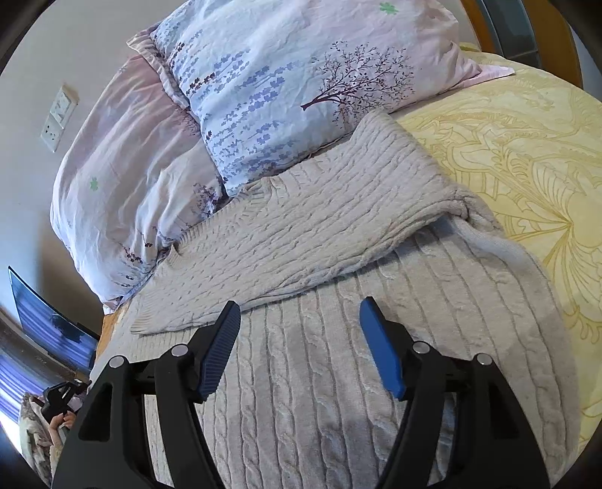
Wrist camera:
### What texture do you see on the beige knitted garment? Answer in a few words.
Cable-knit ribs

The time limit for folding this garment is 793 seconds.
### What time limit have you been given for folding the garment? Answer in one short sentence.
The time limit is 793 seconds.

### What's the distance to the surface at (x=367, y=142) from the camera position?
184mm

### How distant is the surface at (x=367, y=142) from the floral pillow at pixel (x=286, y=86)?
121mm

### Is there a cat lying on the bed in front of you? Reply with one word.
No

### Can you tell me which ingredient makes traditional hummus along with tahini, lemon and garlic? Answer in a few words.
Cooked chickpeas

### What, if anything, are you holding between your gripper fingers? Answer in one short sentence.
I am not holding anything between my open fingers.

